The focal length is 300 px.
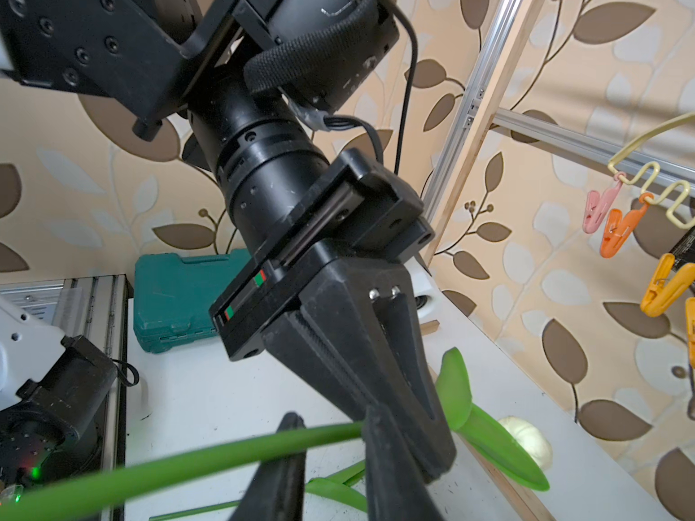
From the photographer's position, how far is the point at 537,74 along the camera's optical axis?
62.8 centimetres

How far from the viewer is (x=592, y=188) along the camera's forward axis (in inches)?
22.21

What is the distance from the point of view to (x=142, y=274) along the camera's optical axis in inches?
20.32

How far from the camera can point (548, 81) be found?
0.61 meters

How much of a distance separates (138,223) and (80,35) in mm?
504

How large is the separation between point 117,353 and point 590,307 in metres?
0.80

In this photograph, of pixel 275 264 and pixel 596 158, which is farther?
pixel 596 158

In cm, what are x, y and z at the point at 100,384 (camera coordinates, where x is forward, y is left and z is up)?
(28.7, 24.7, -11.6)

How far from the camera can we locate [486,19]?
25.96 inches

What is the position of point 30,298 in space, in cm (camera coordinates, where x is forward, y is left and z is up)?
(46.9, 52.7, -5.9)

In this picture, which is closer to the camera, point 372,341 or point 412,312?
point 372,341

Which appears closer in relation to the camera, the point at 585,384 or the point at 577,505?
the point at 577,505

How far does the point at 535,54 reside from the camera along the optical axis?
24.78 inches

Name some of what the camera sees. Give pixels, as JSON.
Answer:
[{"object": "flower stem", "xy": [172, 464]}]

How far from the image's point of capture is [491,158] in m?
0.72

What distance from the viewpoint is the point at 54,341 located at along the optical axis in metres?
0.27

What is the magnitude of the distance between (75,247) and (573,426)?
3.096 feet

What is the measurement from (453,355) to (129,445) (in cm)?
40.3
